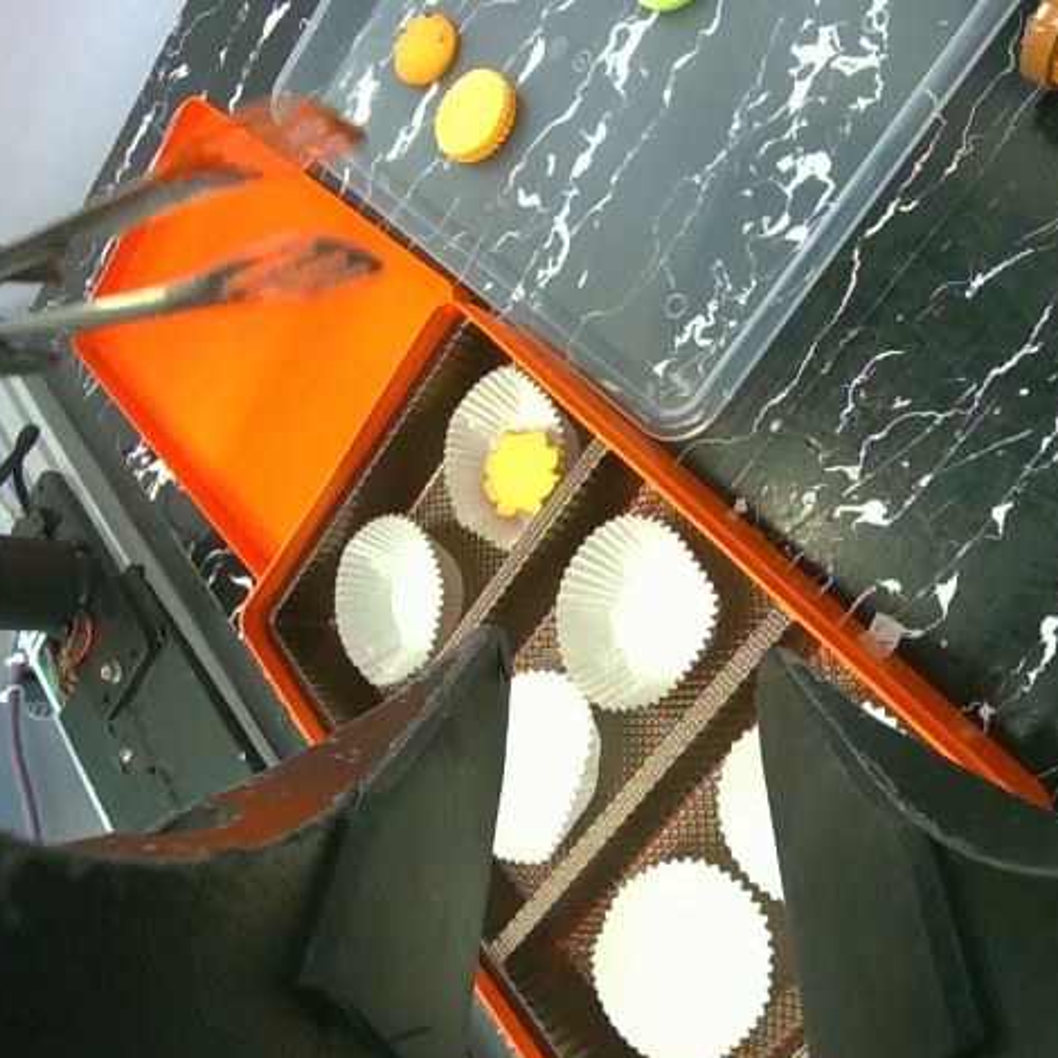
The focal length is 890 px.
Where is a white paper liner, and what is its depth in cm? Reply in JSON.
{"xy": [680, 951], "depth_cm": 32.8}
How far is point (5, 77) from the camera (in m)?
0.650
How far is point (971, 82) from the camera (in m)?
0.343
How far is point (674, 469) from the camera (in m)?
0.359
